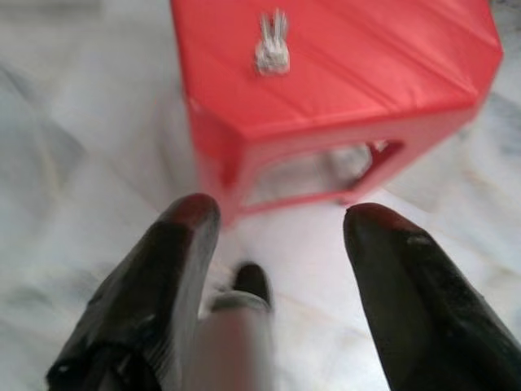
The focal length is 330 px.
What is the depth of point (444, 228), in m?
0.683
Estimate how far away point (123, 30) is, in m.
0.840
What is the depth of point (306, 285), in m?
0.642
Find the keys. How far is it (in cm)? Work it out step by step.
Position in the image: (273, 42)
Opposite edges: (257, 42), (286, 42)
Apparent size = 286 - 257 = 29 px
True size: about 2.2 cm
Depth = focal length * true size / apparent size = 330 * 2.2 / 29 = 25.0 cm
